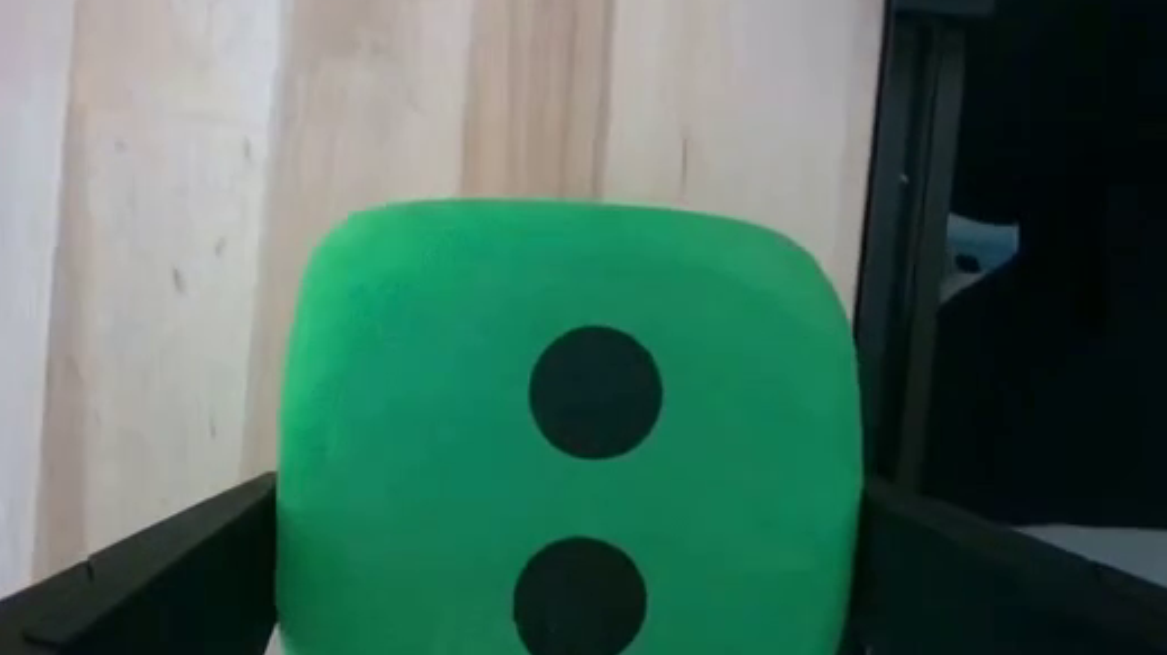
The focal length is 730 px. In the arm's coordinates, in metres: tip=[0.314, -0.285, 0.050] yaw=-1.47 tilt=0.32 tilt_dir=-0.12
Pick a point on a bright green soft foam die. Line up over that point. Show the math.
Bright green soft foam die: pixel (568, 483)
Going straight down, the gripper lands at: (565, 497)
Gap right in the image ≈ -0.002 m
Gap up in the image ≈ 0.006 m
Image right, in the arm's axes = (cos(yaw), sin(yaw)) = (cos(-1.47), sin(-1.47)) = (0.101, -0.995)
Image up, in the arm's axes = (-sin(yaw), cos(yaw)) = (0.995, 0.101)
Move = gap right × image right + gap up × image up = -0.002 × (0.101, -0.995) + 0.006 × (0.995, 0.101) = (0.006, 0.003) m
Goal = tip + move = (0.314, -0.285) + (0.006, 0.003) = (0.320, -0.282) m
Distance to move = √(0.006² + 0.003²) = 0.007 m
Lined up before moving (within 0.02 m)? 0.007 < 0.02, so yes
